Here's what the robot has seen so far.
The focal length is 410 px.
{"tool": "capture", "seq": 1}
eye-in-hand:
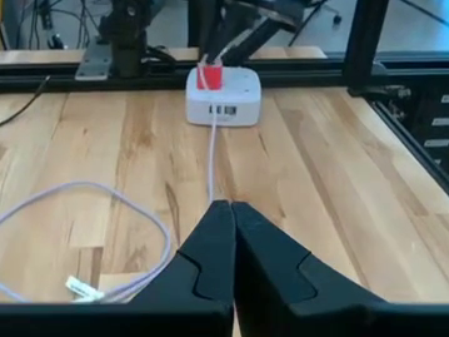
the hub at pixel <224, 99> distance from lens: 21 inches.
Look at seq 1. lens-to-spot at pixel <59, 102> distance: 23 inches.
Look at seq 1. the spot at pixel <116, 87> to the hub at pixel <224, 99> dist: 8 inches.
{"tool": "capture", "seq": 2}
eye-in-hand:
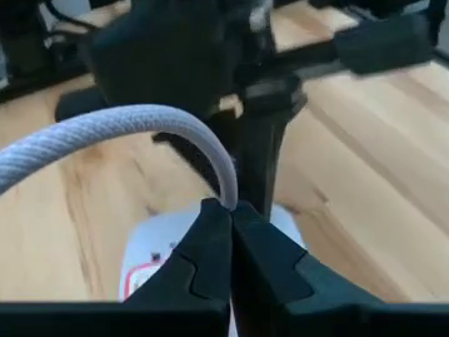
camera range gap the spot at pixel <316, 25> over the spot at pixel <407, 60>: 12 inches.
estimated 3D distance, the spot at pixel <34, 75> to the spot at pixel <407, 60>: 15 inches.
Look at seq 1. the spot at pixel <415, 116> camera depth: 28 inches.
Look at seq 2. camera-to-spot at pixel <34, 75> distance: 17 inches.
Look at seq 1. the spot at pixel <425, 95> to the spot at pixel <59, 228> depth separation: 12 inches.
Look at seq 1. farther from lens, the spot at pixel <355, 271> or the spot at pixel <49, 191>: The spot at pixel <49, 191>.
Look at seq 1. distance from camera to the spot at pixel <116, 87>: 24 inches.
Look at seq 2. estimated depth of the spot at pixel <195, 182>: 13 inches.
